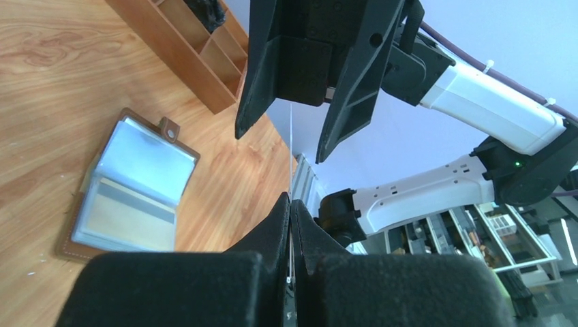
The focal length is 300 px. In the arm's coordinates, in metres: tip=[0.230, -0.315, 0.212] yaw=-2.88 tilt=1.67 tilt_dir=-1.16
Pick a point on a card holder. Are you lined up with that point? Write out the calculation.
Card holder: at (129, 204)
Going straight down, the gripper lands at: (76, 302)
Error right in the image: about -0.009 m (measured in the arm's xy plane; from this camera angle, the point appears right of the landing spot)
Error up in the image: about 0.089 m
Image right, in the arm's axes = (cos(yaw), sin(yaw)) = (cos(-2.88), sin(-2.88)) = (-0.966, -0.259)
Image up, in the arm's axes = (-sin(yaw), cos(yaw)) = (0.259, -0.966)
Move = error right * image right + error up * image up = -0.009 * (-0.966, -0.259) + 0.089 * (0.259, -0.966) = (0.032, -0.084) m
Goal = tip + move = (0.230, -0.315) + (0.032, -0.084) = (0.262, -0.399) m
Distance to move = sqrt(0.032^2 + (-0.084)^2) = 0.090 m
Lined up (within 0.02 m)? 0.090 >= 0.02, so no
